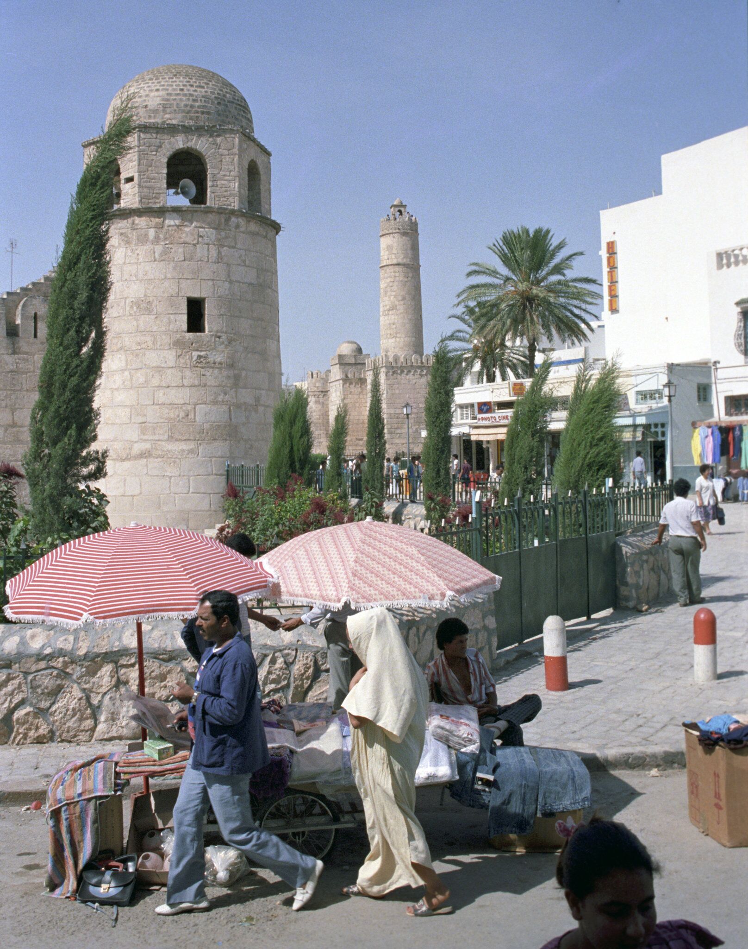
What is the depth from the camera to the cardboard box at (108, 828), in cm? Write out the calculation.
Edge pixels: (115, 794), (114, 855)
Real size across the view ≈ 32.6 cm
Size in the image = √((115 - 114)² + (855 - 794)²) = 61 px
Focal length ≈ 900 px
Distance = focal length × real size / size in the image = 900 × 32.6 / 61 = 481.0 cm
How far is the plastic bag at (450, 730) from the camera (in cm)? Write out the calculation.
Edge pixels: (427, 725), (479, 725)
Real size across the view ≈ 29.2 cm
Size in the image = 479 - 427 = 52 px
Distance = focal length × real size / size in the image = 900 × 29.2 / 52 = 505.4 cm
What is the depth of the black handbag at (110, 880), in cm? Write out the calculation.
Edge pixels: (80, 883), (135, 883)
Real size across the view ≈ 27.7 cm
Size in the image = 135 - 80 = 55 px
Distance = focal length × real size / size in the image = 900 × 27.7 / 55 = 453.3 cm
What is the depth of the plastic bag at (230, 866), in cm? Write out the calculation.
Edge pixels: (205, 868), (250, 868)
Real size across the view ≈ 23.5 cm
Size in the image = 250 - 205 = 45 px
Distance = focal length × real size / size in the image = 900 × 23.5 / 45 = 470.0 cm
